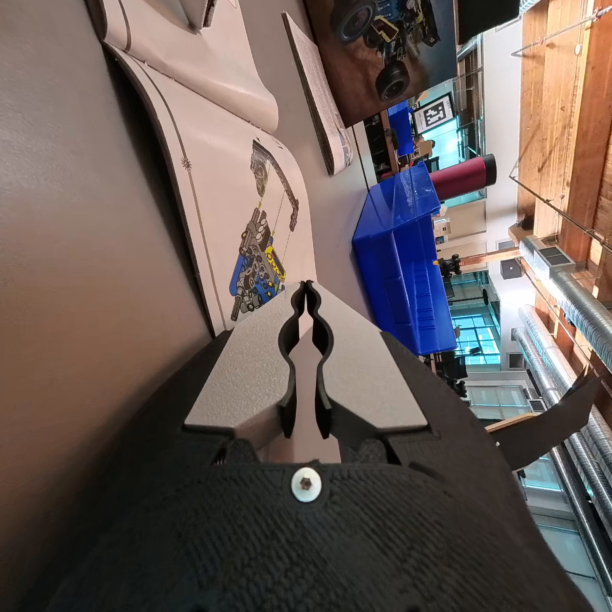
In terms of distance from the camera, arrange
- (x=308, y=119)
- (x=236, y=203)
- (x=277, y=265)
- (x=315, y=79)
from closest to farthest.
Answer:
(x=236, y=203)
(x=277, y=265)
(x=308, y=119)
(x=315, y=79)

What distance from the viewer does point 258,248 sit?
12.6 centimetres

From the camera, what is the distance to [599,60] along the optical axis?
3.48 meters

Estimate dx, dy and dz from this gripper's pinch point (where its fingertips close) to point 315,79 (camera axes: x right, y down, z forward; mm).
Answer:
(9, -221, 114)

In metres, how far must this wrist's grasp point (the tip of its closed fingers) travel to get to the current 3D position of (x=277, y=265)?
0.02

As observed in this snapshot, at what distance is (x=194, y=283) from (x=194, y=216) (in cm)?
2.4

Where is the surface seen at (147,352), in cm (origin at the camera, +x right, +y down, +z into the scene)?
(-4.9, 1.4, 8.0)

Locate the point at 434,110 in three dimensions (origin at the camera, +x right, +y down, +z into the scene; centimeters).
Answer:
(106.4, -162.0, 213.0)

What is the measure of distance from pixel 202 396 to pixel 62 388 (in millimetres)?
31

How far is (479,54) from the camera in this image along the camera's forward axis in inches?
187.71

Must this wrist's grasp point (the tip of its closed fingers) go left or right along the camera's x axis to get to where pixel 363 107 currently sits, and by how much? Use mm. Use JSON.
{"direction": "right", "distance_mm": 73}

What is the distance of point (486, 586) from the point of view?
0.04 meters

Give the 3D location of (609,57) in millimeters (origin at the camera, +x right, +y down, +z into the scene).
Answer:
(4059, -3321, 3436)

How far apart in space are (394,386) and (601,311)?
5131 mm

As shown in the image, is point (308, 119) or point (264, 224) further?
point (308, 119)

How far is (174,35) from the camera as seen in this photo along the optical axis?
0.334 ft

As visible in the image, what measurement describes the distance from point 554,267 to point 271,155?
5.83 m

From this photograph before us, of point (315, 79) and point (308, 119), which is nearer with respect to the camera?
point (308, 119)

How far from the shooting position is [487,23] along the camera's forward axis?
42.71 inches

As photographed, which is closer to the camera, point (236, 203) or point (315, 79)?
point (236, 203)

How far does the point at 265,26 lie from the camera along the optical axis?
0.19 meters

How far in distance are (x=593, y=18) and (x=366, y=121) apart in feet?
13.47

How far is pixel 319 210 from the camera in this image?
237mm

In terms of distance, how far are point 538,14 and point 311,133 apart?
23.614 feet

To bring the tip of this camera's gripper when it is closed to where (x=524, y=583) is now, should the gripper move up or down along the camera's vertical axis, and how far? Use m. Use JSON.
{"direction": "down", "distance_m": 0.056}

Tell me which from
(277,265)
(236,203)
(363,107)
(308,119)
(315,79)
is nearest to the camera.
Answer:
(236,203)

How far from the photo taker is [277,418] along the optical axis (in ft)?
0.23
